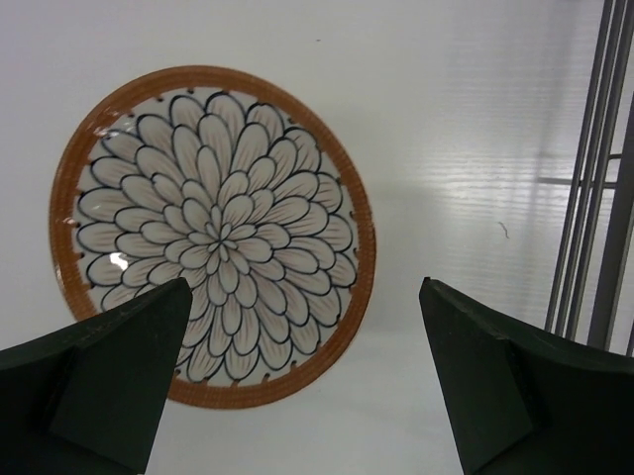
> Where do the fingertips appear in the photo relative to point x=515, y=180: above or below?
The fingertips appear below point x=515, y=180 in the photo.
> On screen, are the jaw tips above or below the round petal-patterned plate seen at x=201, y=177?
The jaw tips appear below the round petal-patterned plate seen at x=201, y=177 in the picture.
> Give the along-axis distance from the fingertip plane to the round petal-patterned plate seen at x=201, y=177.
108 mm in the pointing direction.
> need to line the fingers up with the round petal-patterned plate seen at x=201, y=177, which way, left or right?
Left, as far as I can tell.
